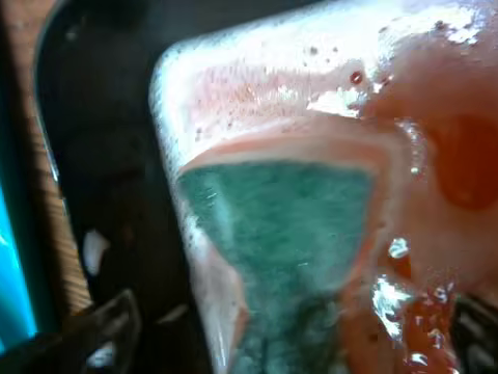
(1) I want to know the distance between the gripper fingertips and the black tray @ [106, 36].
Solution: My estimate: 8.7 cm.
